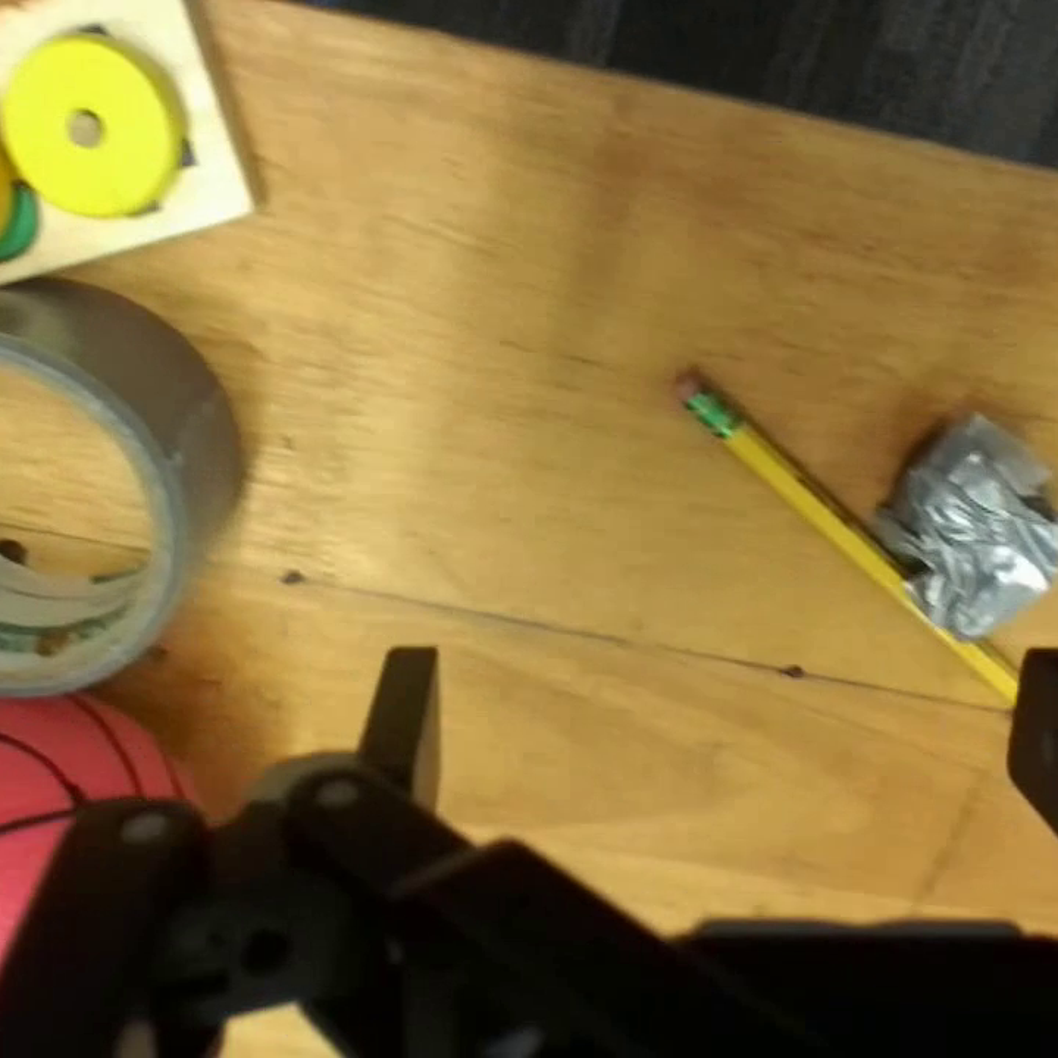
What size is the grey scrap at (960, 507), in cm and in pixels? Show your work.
Actual span ≈ 4.8 cm
Endpoints: (920, 454), (1031, 602)
Span in pixels = sqrt((1031 - 920)^2 + (602 - 454)^2) = 185 px
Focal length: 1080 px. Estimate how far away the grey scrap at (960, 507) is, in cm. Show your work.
Distance = focal length * actual span / span in pixels = 1080 * 4.8 / 185 = 28.0 cm
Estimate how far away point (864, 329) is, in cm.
26.7
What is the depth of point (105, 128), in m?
0.23
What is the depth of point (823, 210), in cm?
25.5
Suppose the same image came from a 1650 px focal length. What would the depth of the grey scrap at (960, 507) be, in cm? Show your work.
Distance = focal length * actual span / span in pixels = 1650 * 4.8 / 185 = 42.8 cm
